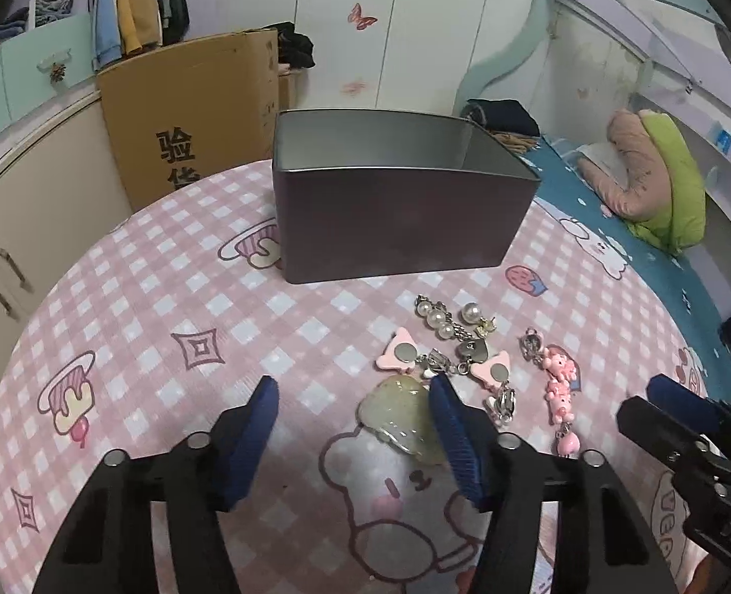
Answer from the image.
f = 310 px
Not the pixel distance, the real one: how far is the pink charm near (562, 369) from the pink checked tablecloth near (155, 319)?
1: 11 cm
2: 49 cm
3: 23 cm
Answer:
3
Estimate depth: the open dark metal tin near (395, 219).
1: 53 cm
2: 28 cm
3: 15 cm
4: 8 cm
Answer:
3
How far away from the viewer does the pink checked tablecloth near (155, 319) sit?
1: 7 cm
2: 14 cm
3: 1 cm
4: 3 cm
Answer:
2
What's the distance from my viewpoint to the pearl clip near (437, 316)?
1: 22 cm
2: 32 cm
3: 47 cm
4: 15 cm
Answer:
4
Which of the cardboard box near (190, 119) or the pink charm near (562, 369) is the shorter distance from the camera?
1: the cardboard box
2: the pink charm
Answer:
2
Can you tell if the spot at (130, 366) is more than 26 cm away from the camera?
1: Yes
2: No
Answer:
2
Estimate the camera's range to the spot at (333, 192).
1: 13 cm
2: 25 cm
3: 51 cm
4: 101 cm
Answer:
1
